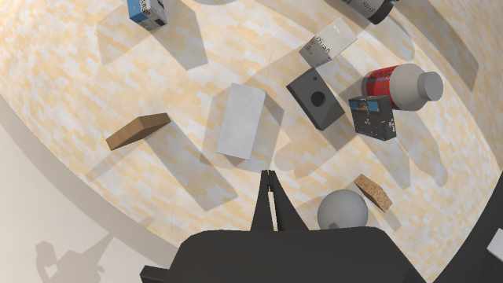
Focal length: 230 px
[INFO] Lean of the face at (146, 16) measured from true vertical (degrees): 0
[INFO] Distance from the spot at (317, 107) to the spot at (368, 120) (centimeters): 6
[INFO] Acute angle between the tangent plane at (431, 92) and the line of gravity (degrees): 89
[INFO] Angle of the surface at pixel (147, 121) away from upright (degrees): 0
